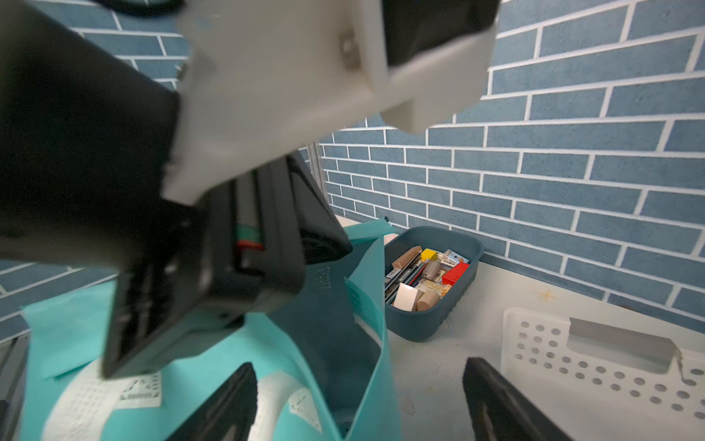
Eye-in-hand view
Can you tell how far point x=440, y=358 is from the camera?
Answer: Approximately 0.354 m.
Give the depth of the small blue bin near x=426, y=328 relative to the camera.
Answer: Roughly 0.364 m from the viewpoint.
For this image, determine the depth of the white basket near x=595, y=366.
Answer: The white basket near x=595, y=366 sits about 0.268 m away.
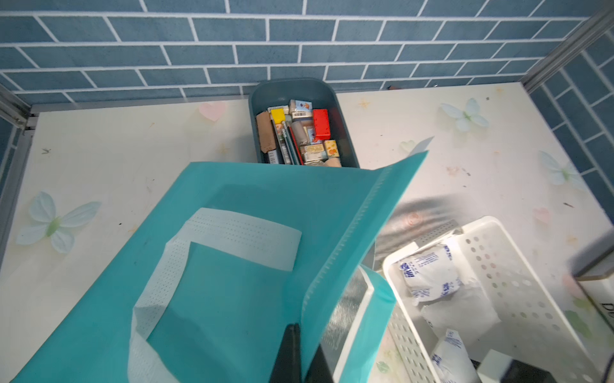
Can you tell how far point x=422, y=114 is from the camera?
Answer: Approximately 0.510 m.
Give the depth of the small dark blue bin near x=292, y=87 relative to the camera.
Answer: Roughly 0.426 m from the viewpoint.
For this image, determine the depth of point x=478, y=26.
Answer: Point x=478, y=26 sits about 0.443 m away.
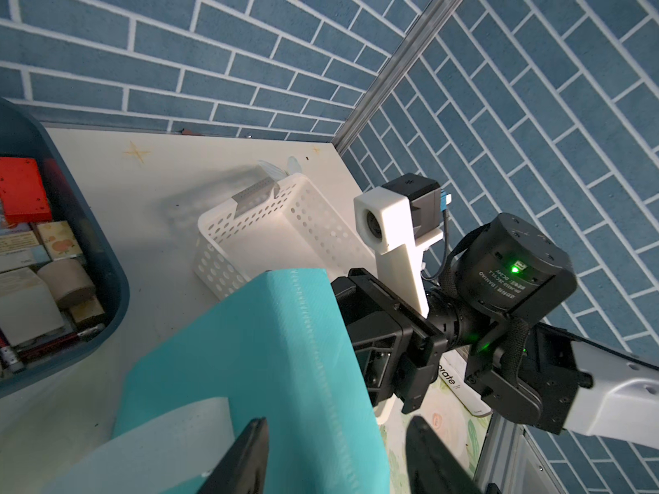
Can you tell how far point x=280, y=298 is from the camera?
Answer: Approximately 0.133 m.
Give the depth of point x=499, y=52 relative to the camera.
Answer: Roughly 0.542 m from the viewpoint.
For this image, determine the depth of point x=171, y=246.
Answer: Point x=171, y=246 sits about 0.355 m away.
